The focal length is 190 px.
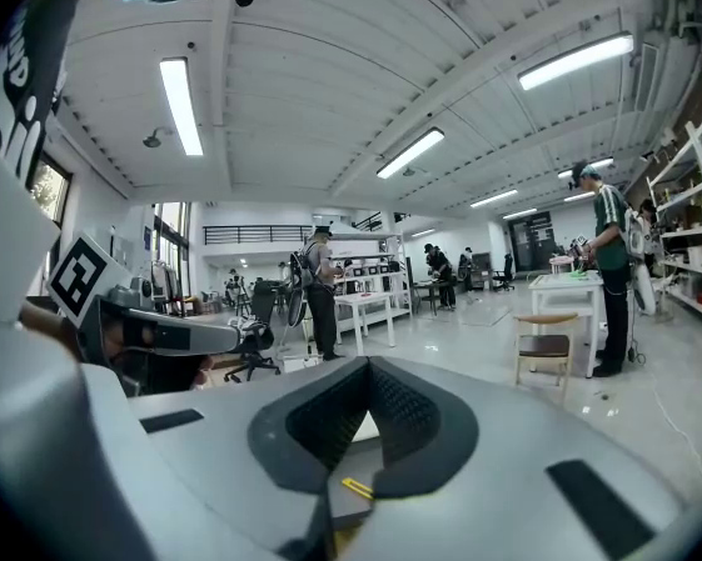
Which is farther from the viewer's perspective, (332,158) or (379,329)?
(379,329)

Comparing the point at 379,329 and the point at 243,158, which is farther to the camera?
the point at 379,329

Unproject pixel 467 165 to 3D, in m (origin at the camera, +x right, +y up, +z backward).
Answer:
(2.221, 2.193, -2.848)

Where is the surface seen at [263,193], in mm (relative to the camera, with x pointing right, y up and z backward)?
(-1717, 1656, -3270)

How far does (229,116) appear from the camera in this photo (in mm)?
1499

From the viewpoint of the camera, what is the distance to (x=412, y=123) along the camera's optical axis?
1.677 m

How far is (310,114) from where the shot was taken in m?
1.707

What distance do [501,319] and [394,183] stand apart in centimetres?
337.2

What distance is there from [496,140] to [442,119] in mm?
1176

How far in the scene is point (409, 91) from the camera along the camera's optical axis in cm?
139.6

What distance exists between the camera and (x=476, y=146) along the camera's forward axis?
2283 mm

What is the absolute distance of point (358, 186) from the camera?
3.739 metres

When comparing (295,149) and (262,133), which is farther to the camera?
(295,149)

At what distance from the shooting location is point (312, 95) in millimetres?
1435

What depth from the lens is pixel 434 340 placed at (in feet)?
8.322

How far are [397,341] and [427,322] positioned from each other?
1.003 metres

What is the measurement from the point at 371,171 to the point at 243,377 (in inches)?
148.38

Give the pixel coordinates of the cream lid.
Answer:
(366, 427)
